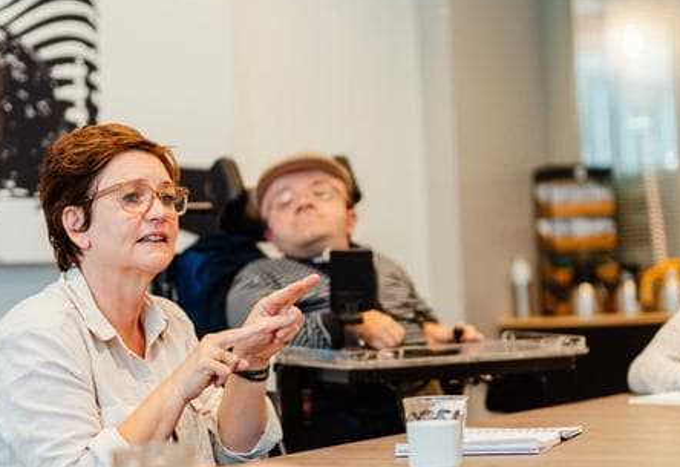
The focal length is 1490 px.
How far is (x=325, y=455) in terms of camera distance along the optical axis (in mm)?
2478

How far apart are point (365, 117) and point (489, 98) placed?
800mm

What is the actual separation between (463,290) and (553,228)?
695mm

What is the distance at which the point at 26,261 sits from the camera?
13.6 feet

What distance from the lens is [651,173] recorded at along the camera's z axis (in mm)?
6813

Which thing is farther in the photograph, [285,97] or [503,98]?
[503,98]

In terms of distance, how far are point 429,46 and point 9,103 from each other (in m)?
2.61

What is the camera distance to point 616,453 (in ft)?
7.66

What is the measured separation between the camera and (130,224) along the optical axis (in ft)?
9.51

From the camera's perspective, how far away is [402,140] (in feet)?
20.5

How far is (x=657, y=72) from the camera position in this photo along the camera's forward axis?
6.78 m

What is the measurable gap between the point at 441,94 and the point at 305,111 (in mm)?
889

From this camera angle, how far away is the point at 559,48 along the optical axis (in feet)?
23.2

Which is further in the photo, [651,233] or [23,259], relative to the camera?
[651,233]

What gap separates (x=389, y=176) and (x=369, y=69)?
0.45m

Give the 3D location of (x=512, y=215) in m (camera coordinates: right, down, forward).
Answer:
(0.77, -0.08, 6.70)

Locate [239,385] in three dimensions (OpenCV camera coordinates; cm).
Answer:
(-19, 29, 281)

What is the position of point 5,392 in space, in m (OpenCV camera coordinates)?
(-0.58, 0.28, 2.58)

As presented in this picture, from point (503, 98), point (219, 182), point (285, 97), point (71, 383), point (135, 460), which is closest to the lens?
point (135, 460)

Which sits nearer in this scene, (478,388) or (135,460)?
(135,460)

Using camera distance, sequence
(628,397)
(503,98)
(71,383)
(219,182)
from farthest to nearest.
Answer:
1. (503,98)
2. (219,182)
3. (628,397)
4. (71,383)

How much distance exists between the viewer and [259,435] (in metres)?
2.85

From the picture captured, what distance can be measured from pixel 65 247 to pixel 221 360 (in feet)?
1.74
